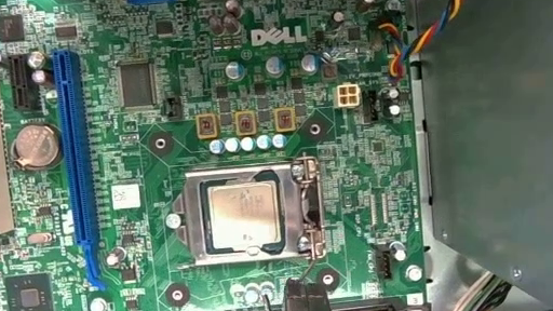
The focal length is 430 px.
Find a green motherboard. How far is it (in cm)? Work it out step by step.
Location: (232, 89)
Edge pixels: (10, 190), (416, 161)
Apparent span = √((416 − 10)² + (190 − 161)²) = 407 px
Actual span ≈ 20.0 cm
Depth = focal length × actual span ÷ apparent span = 430 × 20.0 ÷ 407 = 21.1 cm
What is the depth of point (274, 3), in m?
0.207
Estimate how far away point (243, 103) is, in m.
0.208
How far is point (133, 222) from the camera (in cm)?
21.0
